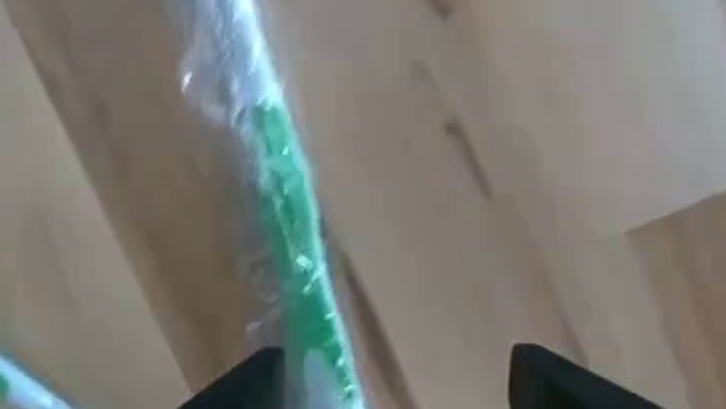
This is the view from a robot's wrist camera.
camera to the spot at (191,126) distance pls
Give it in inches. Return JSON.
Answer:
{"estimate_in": 5.3}
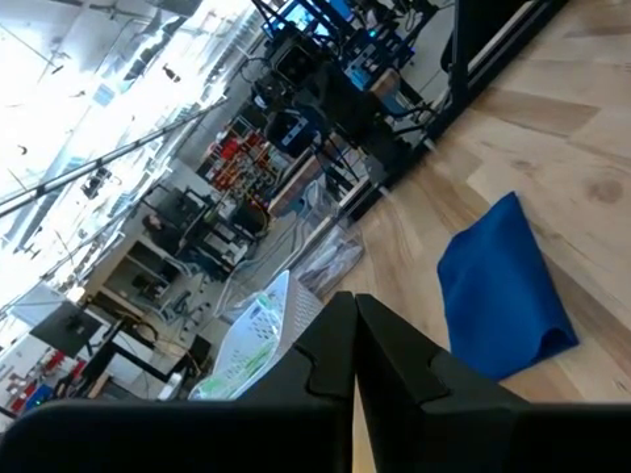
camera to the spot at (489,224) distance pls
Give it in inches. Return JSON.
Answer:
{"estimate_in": 15.4}
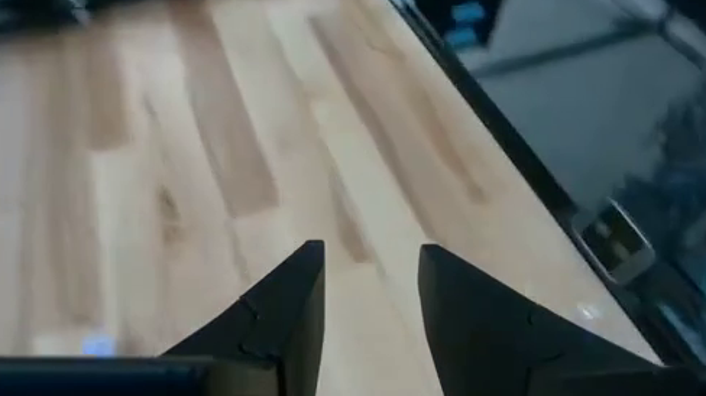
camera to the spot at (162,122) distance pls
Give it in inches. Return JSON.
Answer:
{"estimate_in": 15.5}
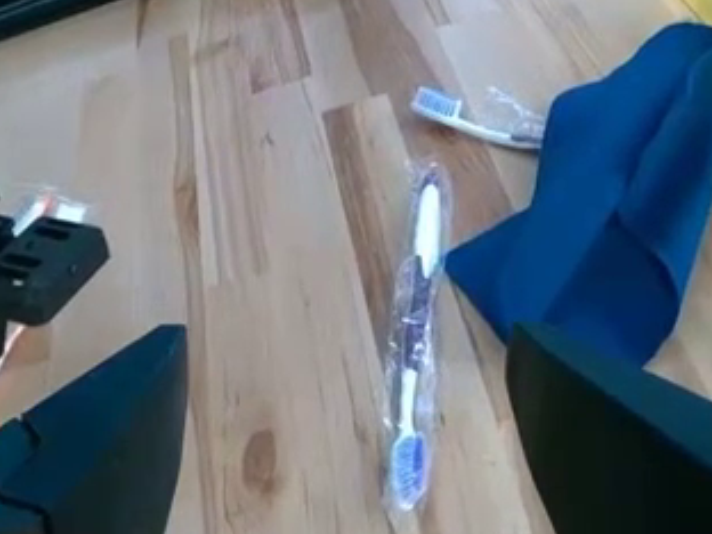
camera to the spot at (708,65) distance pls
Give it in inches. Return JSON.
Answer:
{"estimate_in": 14.6}
